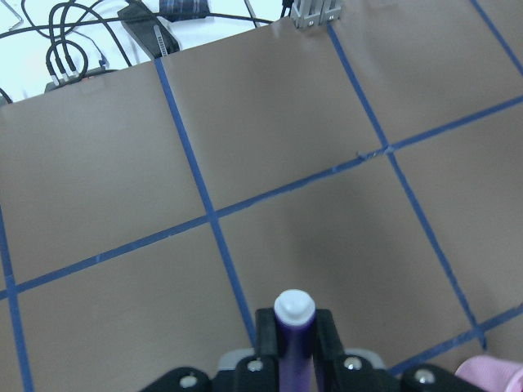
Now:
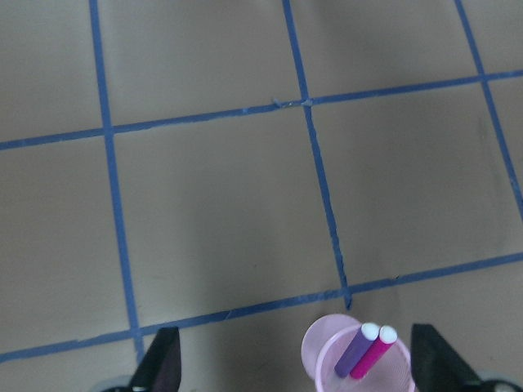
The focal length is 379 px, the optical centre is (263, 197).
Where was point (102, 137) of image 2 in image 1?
[208, 224]
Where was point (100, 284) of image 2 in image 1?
hidden
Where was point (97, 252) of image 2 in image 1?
[230, 340]
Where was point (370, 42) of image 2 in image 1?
[430, 84]
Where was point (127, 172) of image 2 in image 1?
[239, 253]
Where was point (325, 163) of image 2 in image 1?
[422, 206]
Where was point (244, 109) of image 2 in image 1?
[333, 168]
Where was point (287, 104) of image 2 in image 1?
[371, 155]
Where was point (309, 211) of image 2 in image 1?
[421, 255]
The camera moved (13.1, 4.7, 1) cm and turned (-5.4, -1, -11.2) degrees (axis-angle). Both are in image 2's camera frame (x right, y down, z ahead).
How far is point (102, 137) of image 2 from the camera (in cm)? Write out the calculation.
In image 1: (208, 224)
Lens distortion: small
Without the rotation = (208, 224) rotated by (5.4, 1, 11.2) degrees = (214, 178)
Disparity in x = 214 − 102 = 112 px
Pixels from centre = 214 − 263 = -49 px
Depth = (focal length × move right − pixels from centre × move ahead) / disparity = (379 × 13.1 − (-49) × 1) / 112 = (4964.9 − (-49)) / 112 = 5013.9 / 112 = 44.8 cm
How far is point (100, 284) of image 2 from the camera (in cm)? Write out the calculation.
In image 1: hidden, so can't triangulate
Depth ≈ 42.4 cm
